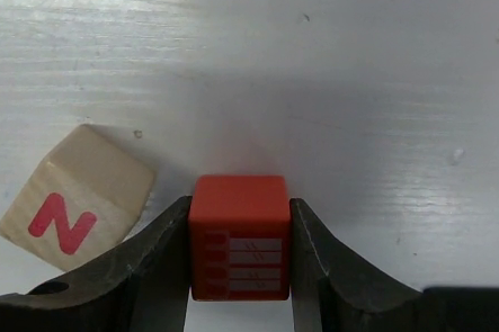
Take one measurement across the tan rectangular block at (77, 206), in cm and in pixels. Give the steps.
Physical span ≈ 3.9 cm
Opposite edges: (43, 258), (117, 147)
Apparent span = sqrt((117 - 43)^2 + (258 - 147)^2) = 133 px
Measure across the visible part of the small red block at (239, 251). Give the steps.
Physical span ≈ 3.9 cm
Opposite edges: (239, 176), (239, 299)
Apparent span = 299 - 176 = 123 px
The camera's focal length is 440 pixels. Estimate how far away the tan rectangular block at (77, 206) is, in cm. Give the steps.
Distance = focal length * physical span / apparent span = 440 * 3.9 / 133 = 12.9 cm
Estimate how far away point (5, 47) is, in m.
0.13
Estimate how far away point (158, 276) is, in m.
0.09
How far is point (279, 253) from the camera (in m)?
0.13
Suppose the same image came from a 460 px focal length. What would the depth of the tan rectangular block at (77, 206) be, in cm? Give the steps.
Distance = focal length * physical span / apparent span = 460 * 3.9 / 133 = 13.5 cm
